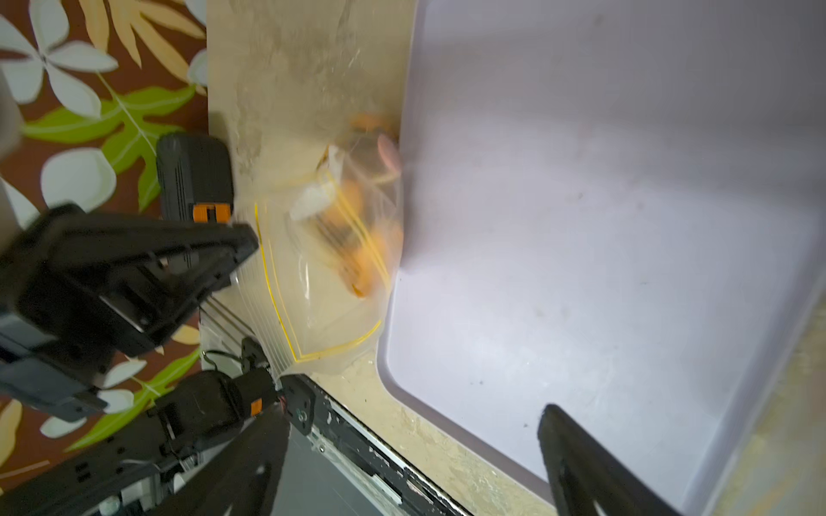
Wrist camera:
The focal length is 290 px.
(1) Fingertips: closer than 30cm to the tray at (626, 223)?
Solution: yes
